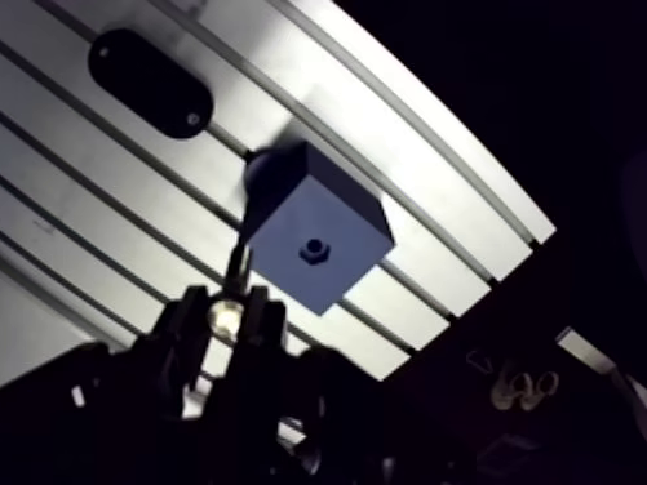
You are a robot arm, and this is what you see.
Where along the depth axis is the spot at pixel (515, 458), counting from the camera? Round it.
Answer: about 209 centimetres
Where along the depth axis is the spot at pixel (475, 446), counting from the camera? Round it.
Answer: about 201 centimetres
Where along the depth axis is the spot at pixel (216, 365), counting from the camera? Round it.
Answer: about 43 centimetres
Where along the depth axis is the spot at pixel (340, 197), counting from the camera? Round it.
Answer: about 30 centimetres
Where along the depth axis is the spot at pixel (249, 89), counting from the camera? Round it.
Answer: about 33 centimetres
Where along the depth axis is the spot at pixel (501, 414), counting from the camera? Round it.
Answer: about 192 centimetres
